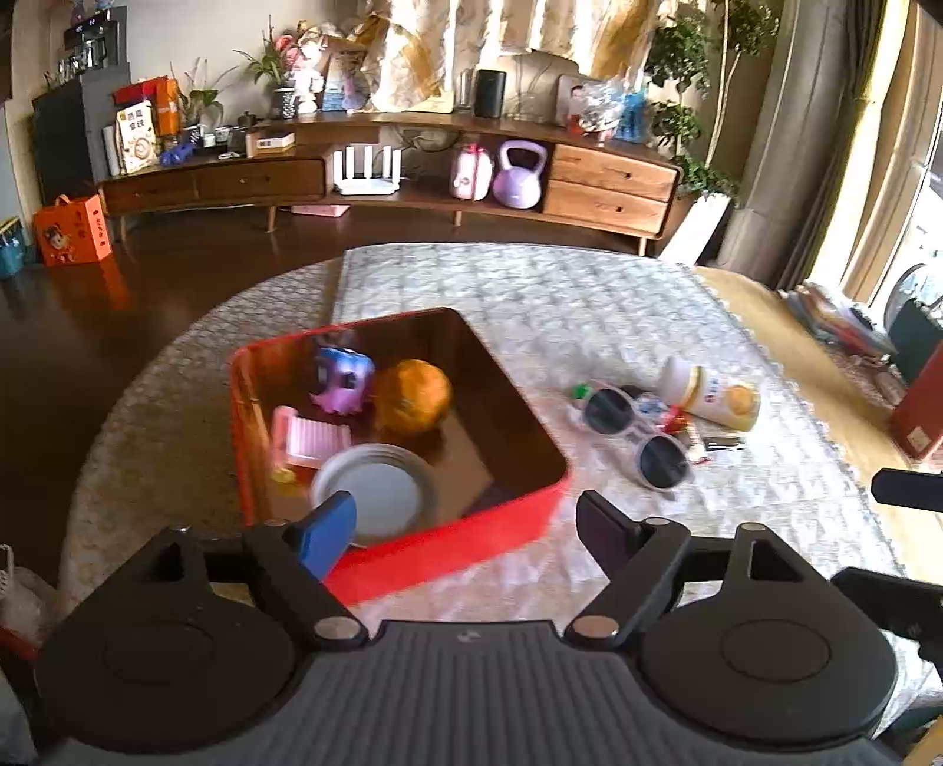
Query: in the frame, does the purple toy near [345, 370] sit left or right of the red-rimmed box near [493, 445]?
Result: left
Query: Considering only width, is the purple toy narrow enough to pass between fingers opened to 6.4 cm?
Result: Yes
